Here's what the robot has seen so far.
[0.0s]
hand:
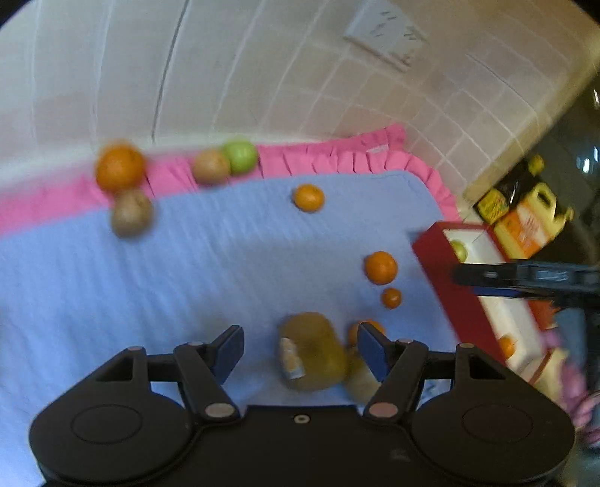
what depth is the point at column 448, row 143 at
496 millimeters
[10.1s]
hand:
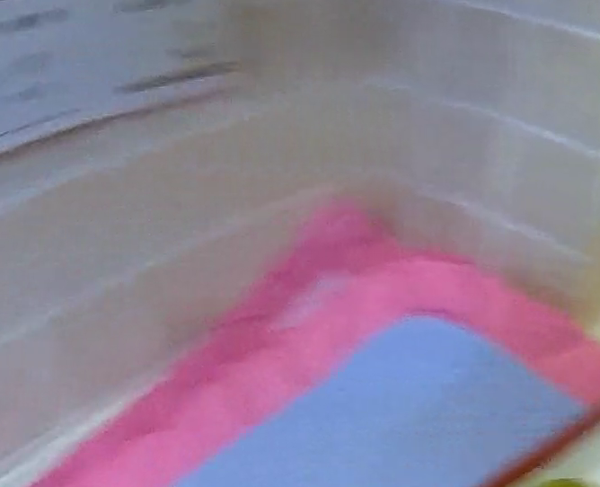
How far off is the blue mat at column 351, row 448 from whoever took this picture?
412 millimeters
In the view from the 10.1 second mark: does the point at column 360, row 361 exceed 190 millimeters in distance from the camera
Yes
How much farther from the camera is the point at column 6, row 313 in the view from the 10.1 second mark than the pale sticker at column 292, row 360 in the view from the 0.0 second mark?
147 millimeters
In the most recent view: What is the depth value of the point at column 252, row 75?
419 millimeters
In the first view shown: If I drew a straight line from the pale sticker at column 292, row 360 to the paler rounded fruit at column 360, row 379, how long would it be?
64 millimeters
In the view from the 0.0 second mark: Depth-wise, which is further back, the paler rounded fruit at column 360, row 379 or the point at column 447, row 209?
The point at column 447, row 209
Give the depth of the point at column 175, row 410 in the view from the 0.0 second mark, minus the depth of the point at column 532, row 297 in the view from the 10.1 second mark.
-411 millimeters
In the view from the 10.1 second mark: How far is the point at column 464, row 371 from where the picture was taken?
447 millimeters
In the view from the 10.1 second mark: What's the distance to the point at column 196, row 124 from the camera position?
405 millimeters
